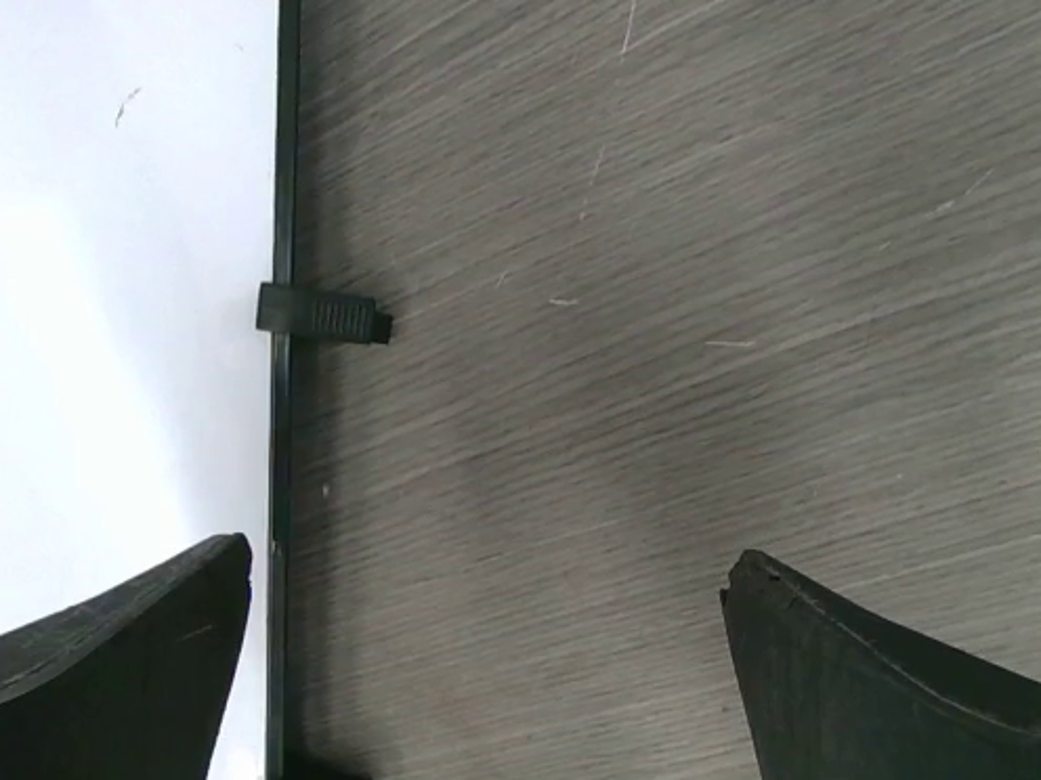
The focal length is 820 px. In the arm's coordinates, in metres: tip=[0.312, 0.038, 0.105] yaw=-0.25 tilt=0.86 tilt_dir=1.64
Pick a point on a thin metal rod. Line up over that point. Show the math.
Thin metal rod: pixel (282, 149)
Going straight down, the gripper lands at: (598, 506)
Error right in the image ≈ -0.093 m
Error up in the image ≈ 0.104 m
Image right, in the arm's axes = (cos(yaw), sin(yaw)) = (cos(-0.25), sin(-0.25)) = (0.969, -0.247)
Image up, in the arm's axes = (-sin(yaw), cos(yaw)) = (0.247, 0.969)
Move = error right × image right + error up × image up = -0.093 × (0.969, -0.247) + 0.104 × (0.247, 0.969) = (-0.064, 0.124) m
Goal = tip + move = (0.312, 0.038) + (-0.064, 0.124) = (0.248, 0.162) m
Length of the move = √((-0.064)² + 0.124²) = 0.140 m
Lined up already (within 0.02 m)? 0.140 ≥ 0.02, so no
